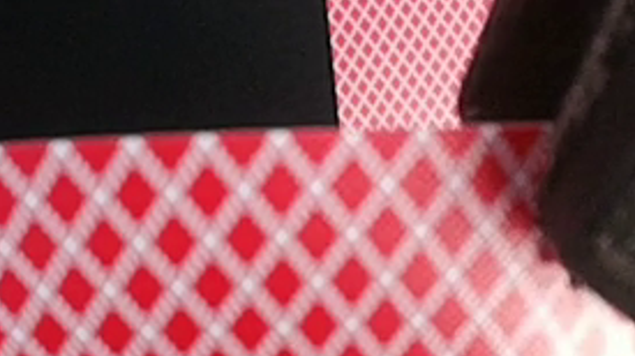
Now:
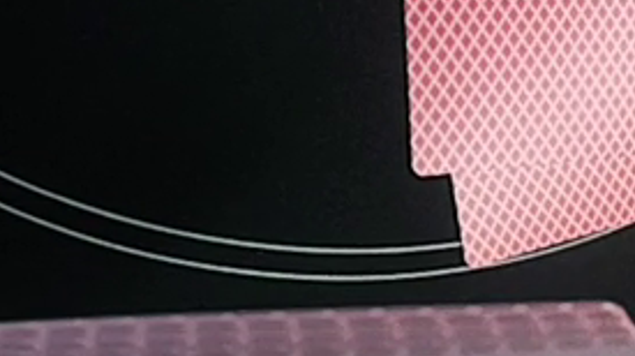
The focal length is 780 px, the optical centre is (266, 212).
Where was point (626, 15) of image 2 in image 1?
hidden
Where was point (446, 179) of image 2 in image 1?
hidden
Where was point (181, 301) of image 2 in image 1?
out of view
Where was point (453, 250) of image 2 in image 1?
hidden
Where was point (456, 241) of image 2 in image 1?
hidden
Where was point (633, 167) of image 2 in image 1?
hidden
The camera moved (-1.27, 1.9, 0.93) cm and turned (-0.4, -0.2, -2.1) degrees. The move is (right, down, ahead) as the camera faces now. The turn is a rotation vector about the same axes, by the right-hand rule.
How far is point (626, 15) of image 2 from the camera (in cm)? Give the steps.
In image 1: hidden, so can't triangulate
Estimated depth ≈ 16.9 cm
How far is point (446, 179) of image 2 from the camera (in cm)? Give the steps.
In image 1: hidden, so can't triangulate
Estimated depth ≈ 17.7 cm
